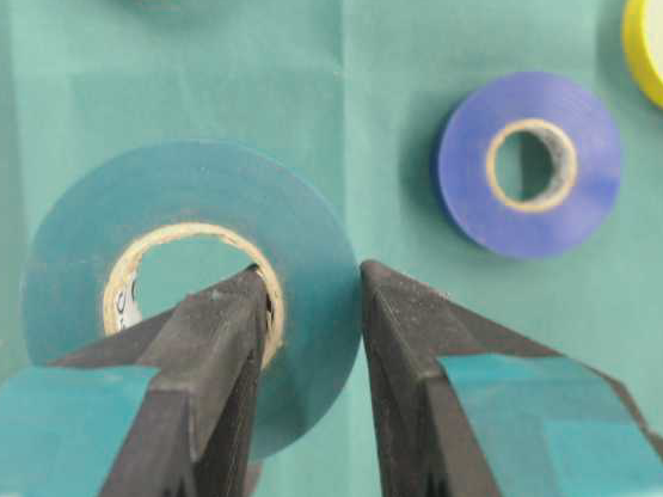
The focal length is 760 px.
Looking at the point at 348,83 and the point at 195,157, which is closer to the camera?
the point at 195,157

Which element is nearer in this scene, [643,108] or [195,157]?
[195,157]

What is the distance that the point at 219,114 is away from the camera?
1.045 feet

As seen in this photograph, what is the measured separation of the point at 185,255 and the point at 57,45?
0.331 ft

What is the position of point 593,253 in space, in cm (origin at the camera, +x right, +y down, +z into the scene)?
(11.5, 0.2, 33.8)

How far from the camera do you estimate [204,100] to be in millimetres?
317

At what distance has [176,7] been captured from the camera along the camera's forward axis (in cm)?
31.4

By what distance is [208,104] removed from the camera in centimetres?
31.8

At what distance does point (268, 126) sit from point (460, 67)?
0.281ft

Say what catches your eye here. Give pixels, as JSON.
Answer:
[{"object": "teal tape roll", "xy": [189, 292]}]

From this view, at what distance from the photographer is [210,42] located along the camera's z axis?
1.037ft

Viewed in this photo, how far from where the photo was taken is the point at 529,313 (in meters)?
0.128

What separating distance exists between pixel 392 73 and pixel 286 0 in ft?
0.177

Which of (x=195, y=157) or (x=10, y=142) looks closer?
(x=195, y=157)

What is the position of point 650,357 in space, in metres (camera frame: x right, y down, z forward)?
(0.044, 0.015, 0.105)

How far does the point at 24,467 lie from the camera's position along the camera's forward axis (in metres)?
0.060

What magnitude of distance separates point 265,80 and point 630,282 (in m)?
0.182

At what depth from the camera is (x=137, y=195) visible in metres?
0.129
